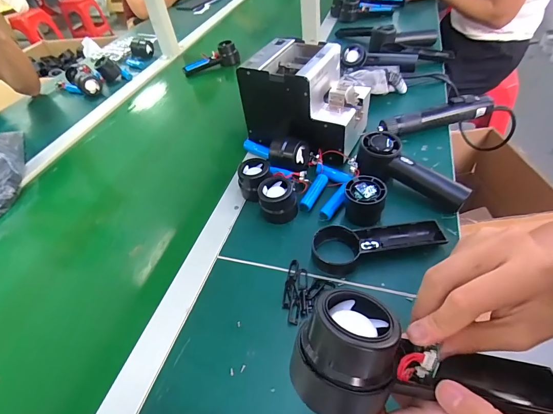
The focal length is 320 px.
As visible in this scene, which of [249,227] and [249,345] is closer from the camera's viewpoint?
[249,345]

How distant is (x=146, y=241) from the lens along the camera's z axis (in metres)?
1.157

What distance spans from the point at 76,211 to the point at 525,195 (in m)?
1.410

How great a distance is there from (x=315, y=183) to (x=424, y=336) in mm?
322

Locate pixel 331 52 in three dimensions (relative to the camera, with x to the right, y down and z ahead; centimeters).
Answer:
(8.6, -23.9, 49.3)

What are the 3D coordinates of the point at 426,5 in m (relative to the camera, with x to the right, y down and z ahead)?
(0.506, -0.682, 1.075)

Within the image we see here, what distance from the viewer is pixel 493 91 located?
1.147 m

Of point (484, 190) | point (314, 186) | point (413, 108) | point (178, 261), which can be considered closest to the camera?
point (314, 186)

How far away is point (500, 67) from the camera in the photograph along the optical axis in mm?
1079

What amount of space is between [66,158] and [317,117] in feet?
2.480

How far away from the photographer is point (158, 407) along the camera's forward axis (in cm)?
31.4

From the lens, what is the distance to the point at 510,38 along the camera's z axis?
1.028 m

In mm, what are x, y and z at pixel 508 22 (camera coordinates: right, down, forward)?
(721, -574, 986)

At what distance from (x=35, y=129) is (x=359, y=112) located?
0.888m

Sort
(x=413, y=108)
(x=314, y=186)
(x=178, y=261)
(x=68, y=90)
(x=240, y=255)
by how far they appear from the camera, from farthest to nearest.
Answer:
(x=178, y=261) → (x=68, y=90) → (x=413, y=108) → (x=314, y=186) → (x=240, y=255)

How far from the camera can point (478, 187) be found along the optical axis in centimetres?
103.3

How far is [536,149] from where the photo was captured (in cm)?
151.7

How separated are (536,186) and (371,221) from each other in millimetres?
904

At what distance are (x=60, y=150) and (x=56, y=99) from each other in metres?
0.297

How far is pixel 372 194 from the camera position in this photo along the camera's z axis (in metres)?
0.414

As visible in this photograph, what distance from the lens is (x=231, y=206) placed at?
1.638 ft

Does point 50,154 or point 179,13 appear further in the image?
point 179,13
